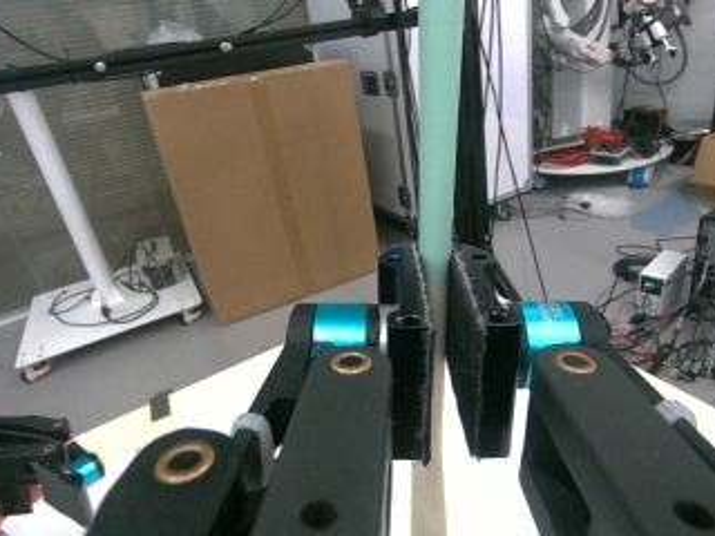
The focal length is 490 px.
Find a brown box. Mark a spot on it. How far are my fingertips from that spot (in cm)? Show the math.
Where the fingertips would meet: pixel (420, 295), depth ≈ 11.2 cm
Brown box: pixel (258, 139), depth ≈ 177.3 cm
Ahead = object depth - fingertip depth = 177.3 - 11.2 = 166.1 cm
Right of the fingertips ≈ -46.1 cm
Down from the fingertips ≈ -47.3 cm
Distance = √(ahead² + right² + down²) = √(166.1² + (-46.1)² + (-47.3)²) = 178.8 cm
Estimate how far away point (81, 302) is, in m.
2.112
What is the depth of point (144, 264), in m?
2.124
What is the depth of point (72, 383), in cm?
170.4
